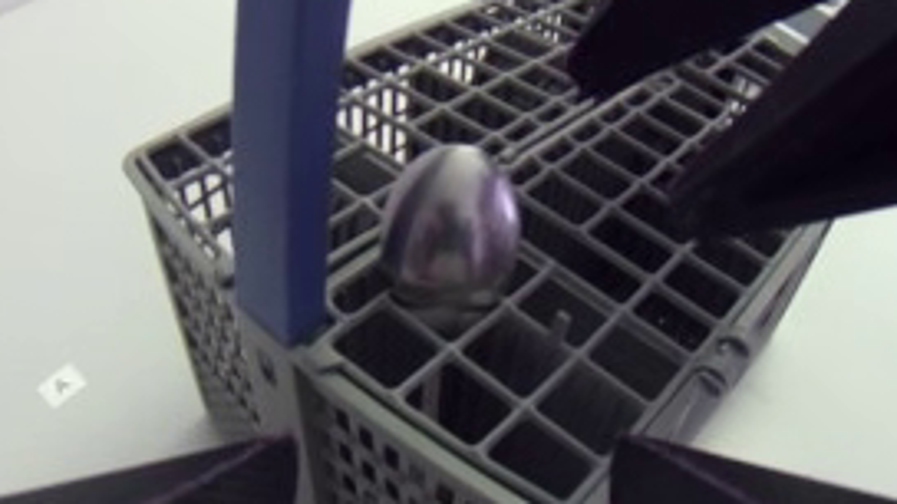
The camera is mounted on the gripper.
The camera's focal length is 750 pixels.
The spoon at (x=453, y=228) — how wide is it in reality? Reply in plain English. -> From the image, the width of the spoon at (x=453, y=228) is estimated at 2.8 centimetres.
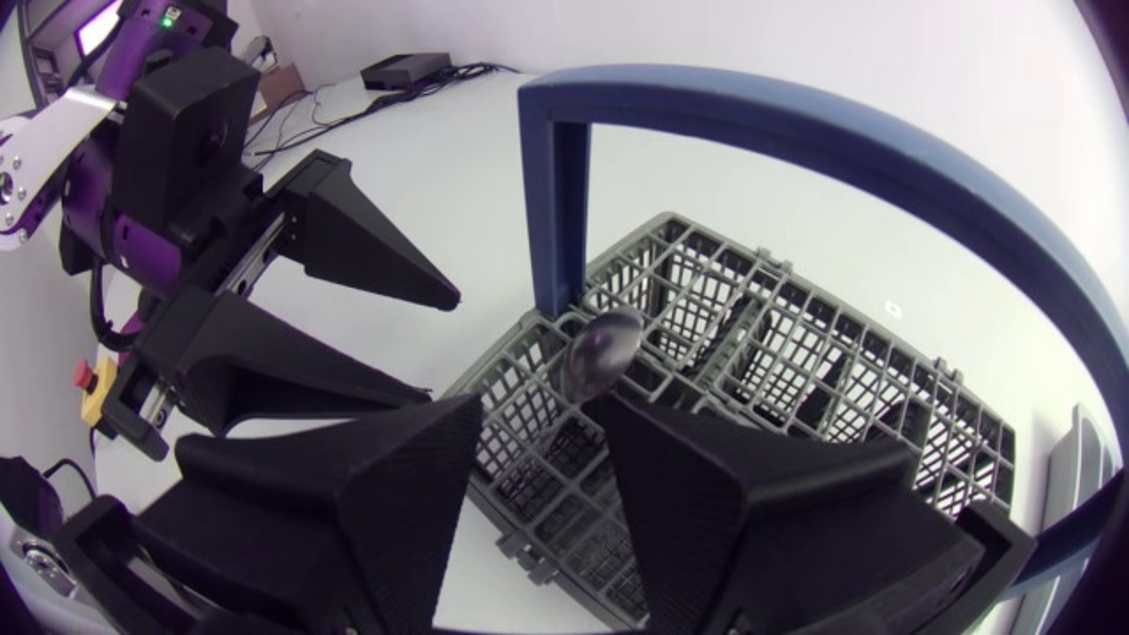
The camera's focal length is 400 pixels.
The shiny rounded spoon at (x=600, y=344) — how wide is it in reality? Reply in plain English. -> From the image, the width of the shiny rounded spoon at (x=600, y=344) is estimated at 2.2 centimetres.
